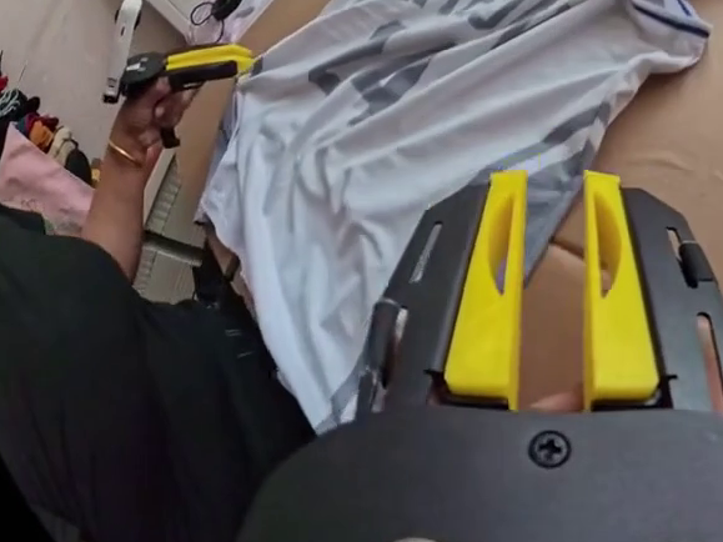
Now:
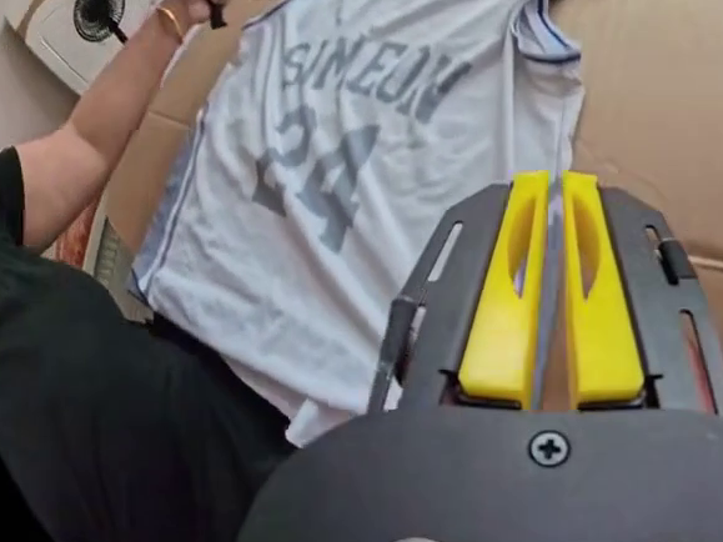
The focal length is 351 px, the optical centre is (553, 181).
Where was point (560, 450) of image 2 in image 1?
on the gripper
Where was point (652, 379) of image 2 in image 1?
on the gripper
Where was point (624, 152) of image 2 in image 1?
out of view
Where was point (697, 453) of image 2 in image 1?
on the gripper
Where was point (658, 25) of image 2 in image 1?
out of view
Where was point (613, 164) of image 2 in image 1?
out of view
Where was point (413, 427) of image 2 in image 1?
on the gripper
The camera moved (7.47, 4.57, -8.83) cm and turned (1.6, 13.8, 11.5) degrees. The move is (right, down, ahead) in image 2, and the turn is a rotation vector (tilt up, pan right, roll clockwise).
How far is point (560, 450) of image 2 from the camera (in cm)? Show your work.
In image 1: it moves with the camera, so can't triangulate
Estimated depth ≈ 4.6 cm
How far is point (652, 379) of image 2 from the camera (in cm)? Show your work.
In image 1: it moves with the camera, so can't triangulate
Estimated depth ≈ 6.0 cm
